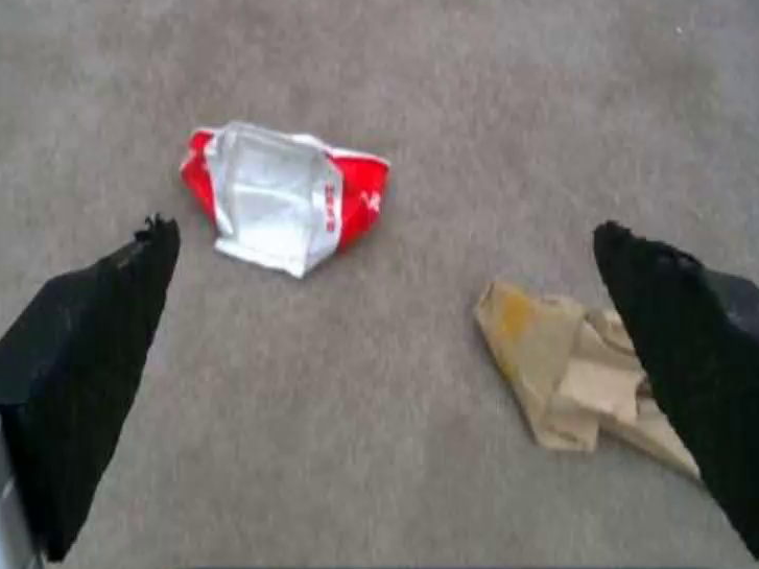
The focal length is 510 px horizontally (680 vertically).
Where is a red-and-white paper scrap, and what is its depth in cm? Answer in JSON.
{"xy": [284, 194], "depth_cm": 36.2}
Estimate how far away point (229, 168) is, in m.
0.354
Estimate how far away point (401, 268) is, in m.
0.385
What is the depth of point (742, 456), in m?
0.083
